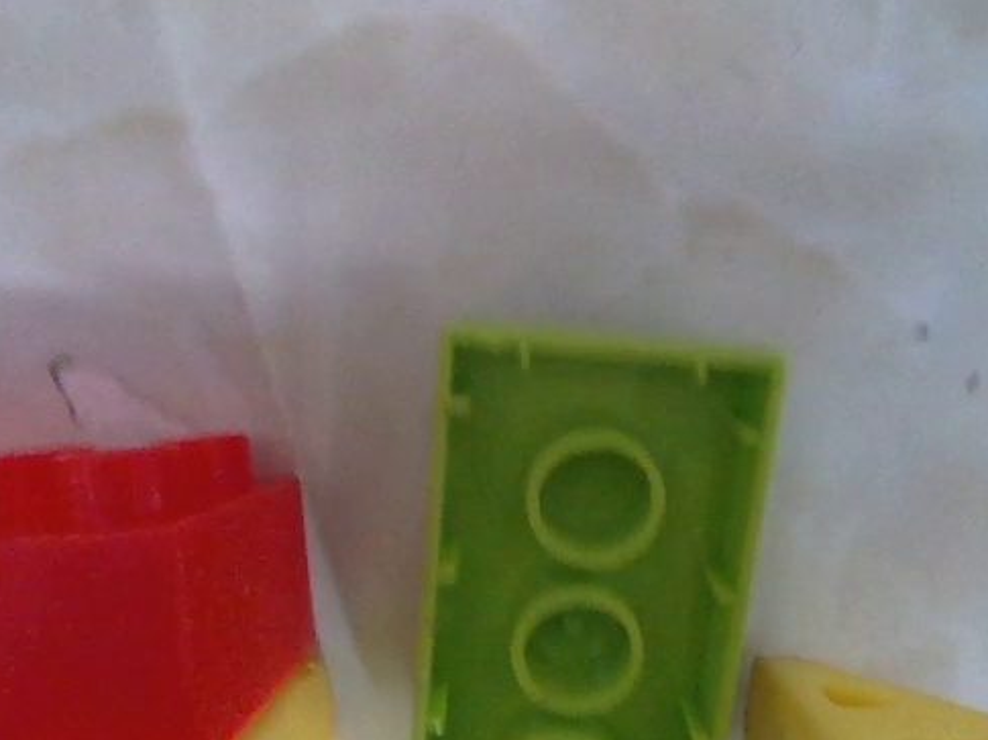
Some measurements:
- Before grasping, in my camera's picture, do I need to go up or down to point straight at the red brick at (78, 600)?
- Up
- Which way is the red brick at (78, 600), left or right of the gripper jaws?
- Left
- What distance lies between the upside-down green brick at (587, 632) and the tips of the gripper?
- About 11 millimeters
